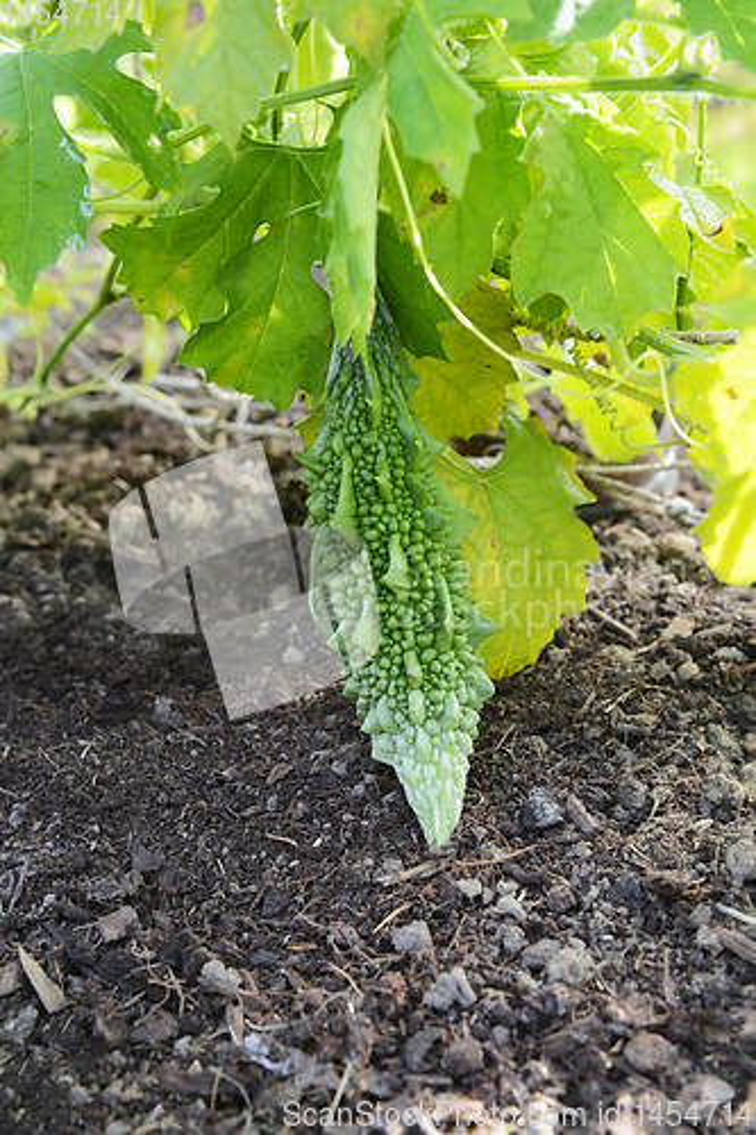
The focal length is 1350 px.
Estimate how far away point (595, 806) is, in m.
0.50
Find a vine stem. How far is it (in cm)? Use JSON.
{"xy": [85, 318], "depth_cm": 59.3}
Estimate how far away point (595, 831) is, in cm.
49.0
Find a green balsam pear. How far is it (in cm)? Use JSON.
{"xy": [398, 577], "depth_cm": 46.2}
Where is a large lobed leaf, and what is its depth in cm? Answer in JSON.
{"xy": [523, 541], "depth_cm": 54.5}
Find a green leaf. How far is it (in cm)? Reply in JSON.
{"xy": [355, 214], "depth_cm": 38.8}
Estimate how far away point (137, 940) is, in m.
0.47
